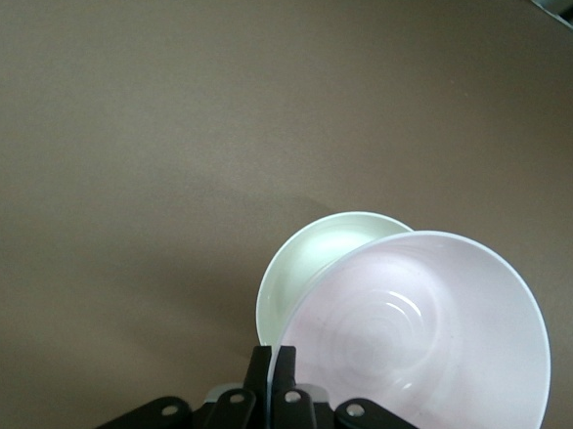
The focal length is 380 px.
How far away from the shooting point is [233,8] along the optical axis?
26.1cm

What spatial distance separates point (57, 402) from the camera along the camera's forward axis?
0.25 m

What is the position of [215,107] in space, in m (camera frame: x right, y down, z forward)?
(-0.048, -0.072, 0.260)

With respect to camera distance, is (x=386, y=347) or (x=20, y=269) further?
(x=20, y=269)

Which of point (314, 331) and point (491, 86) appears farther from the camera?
point (491, 86)

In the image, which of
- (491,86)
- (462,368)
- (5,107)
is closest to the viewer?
(462,368)

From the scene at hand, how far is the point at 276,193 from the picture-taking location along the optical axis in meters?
0.26

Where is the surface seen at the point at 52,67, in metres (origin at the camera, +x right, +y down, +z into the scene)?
(-0.153, -0.096, 0.252)

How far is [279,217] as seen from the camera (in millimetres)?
263

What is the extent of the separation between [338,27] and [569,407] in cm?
33.3

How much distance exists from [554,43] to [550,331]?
21.6 cm

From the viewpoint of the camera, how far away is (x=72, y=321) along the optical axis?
0.25 metres

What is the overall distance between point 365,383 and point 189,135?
0.616 feet

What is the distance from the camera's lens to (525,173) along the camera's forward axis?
27.5 centimetres

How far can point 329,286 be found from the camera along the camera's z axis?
177 millimetres

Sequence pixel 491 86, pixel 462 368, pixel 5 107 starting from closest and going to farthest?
pixel 462 368 < pixel 5 107 < pixel 491 86

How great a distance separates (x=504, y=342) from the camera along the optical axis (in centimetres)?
15.8

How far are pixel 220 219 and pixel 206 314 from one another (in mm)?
66

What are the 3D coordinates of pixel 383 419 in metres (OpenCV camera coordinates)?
(0.027, 0.057, 0.102)

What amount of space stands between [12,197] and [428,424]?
27.9 cm

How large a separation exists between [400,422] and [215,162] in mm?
200

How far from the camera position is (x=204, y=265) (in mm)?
260
